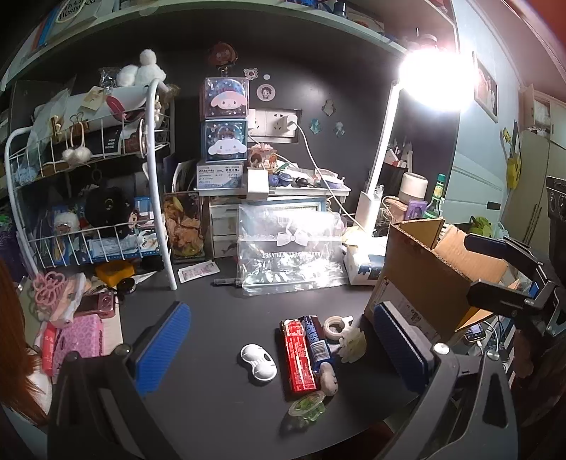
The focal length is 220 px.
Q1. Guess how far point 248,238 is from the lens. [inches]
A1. 15.7 inches

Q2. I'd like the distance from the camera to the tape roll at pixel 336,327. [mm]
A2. 327 millimetres

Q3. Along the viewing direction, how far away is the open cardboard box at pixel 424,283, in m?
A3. 0.218 metres

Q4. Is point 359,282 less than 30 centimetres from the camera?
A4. nope

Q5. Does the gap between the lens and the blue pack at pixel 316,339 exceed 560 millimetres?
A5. nope

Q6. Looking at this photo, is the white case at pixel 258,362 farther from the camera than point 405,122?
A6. nope

